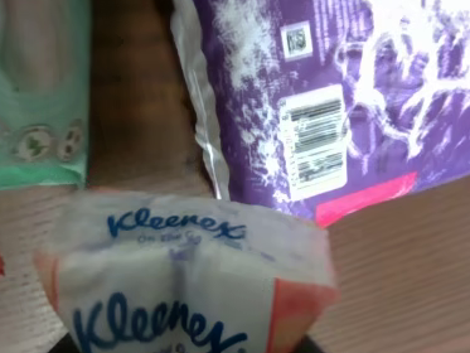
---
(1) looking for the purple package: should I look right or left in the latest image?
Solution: right
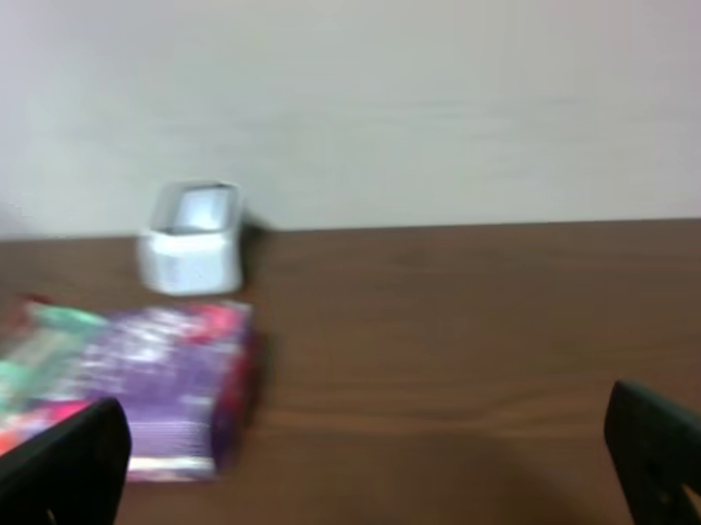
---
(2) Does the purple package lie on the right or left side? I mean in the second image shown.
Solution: left
